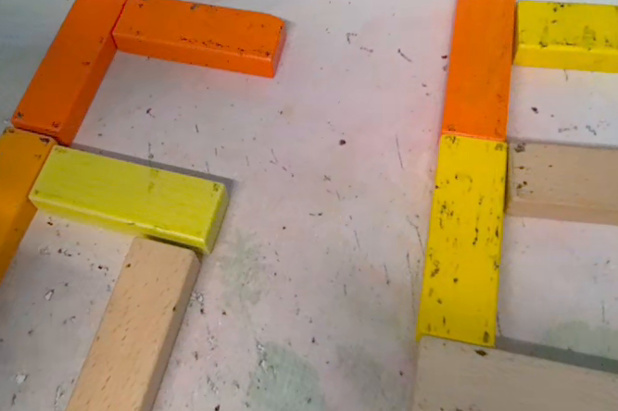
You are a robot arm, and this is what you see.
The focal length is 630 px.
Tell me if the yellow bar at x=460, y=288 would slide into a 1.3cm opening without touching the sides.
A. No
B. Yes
A.
